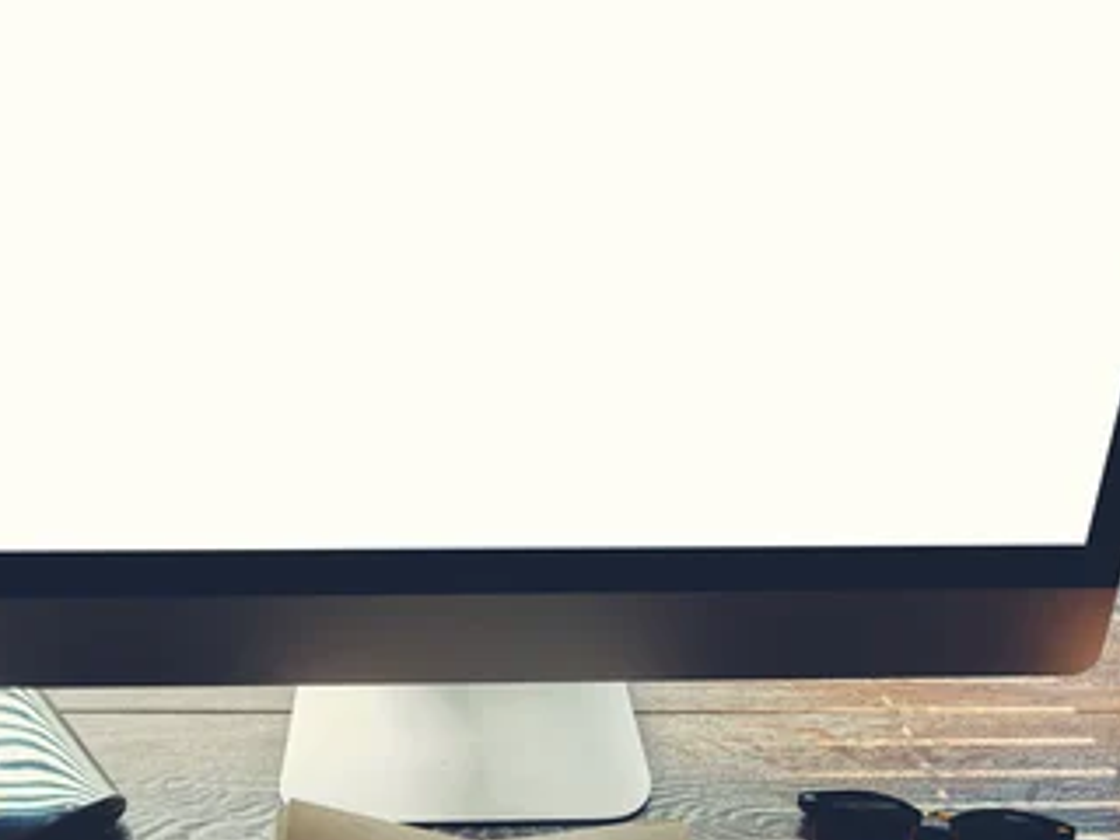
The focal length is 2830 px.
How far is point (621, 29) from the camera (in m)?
1.216
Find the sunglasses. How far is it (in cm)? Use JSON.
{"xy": [908, 827], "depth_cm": 146.2}
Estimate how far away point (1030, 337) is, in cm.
129.9
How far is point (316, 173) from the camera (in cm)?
124.7
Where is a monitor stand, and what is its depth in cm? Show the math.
Location: (470, 754)
Edges: (288, 747), (645, 761)
Apparent size = √((645 − 288)² + (761 − 747)²) = 357 px
Real size ≈ 18.8 cm
Distance from the camera = focal length × real size ÷ apparent size = 2830 × 18.8 ÷ 357 = 149.0 cm
